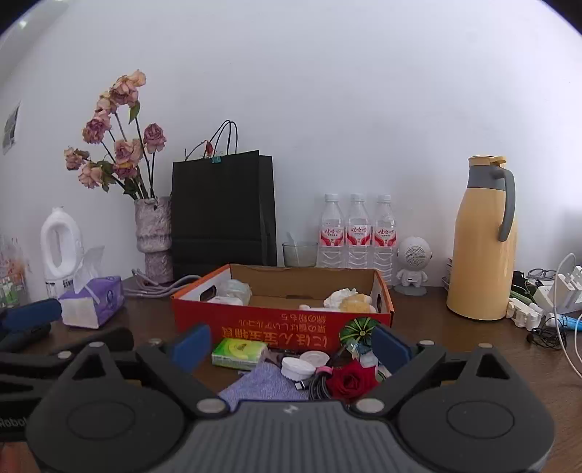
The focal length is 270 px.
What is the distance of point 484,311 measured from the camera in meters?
0.411

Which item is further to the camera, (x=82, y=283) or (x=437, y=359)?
(x=82, y=283)

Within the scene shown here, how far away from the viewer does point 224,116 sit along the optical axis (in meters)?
0.660

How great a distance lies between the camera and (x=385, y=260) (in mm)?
606

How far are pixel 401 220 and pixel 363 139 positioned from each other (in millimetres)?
224

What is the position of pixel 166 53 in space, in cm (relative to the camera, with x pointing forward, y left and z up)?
(64.1, 42.7, 71.0)

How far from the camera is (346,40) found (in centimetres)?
54.1

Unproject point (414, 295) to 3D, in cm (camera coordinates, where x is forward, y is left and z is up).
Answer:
(58.1, -28.3, -7.7)

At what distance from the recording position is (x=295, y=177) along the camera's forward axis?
0.661 metres

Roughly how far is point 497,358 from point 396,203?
614 millimetres

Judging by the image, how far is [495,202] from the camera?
379 mm

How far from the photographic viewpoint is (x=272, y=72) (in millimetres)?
606

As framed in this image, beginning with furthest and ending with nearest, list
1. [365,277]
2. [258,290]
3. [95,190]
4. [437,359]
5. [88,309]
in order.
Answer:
[95,190], [258,290], [365,277], [88,309], [437,359]

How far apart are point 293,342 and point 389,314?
0.135 metres

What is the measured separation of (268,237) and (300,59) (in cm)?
50.0

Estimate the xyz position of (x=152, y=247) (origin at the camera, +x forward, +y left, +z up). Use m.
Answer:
(0.658, 0.374, 0.040)

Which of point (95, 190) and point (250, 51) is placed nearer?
point (250, 51)

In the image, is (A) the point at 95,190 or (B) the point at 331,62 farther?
(A) the point at 95,190

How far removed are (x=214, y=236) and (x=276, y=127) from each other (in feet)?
1.063

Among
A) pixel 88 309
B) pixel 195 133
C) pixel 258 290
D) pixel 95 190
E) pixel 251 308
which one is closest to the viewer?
pixel 251 308

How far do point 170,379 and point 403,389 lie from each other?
63 millimetres

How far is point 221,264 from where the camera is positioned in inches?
24.76

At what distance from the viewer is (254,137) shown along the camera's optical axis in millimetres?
658
